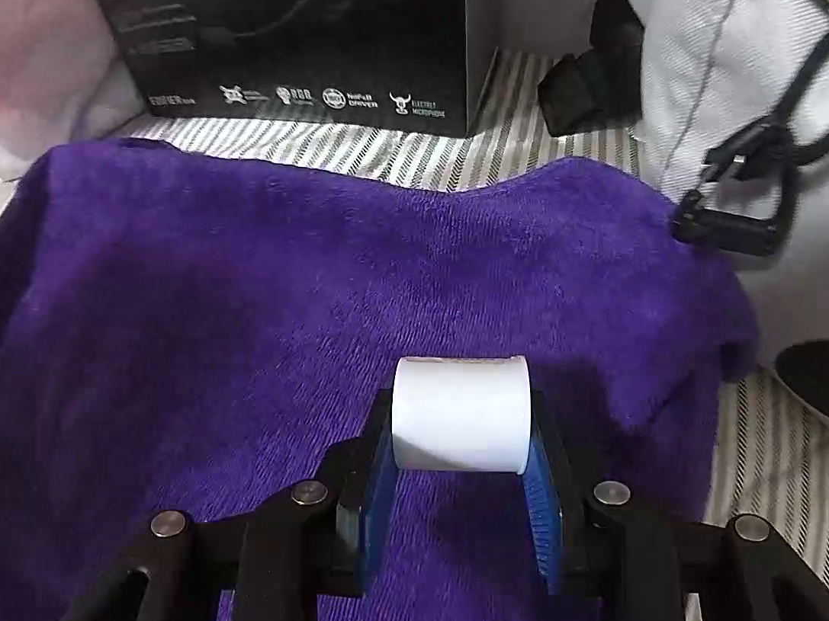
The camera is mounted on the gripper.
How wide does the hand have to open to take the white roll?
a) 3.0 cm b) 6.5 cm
a

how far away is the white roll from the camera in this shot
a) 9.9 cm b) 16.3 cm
a

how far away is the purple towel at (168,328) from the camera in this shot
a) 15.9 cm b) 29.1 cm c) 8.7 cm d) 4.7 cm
a

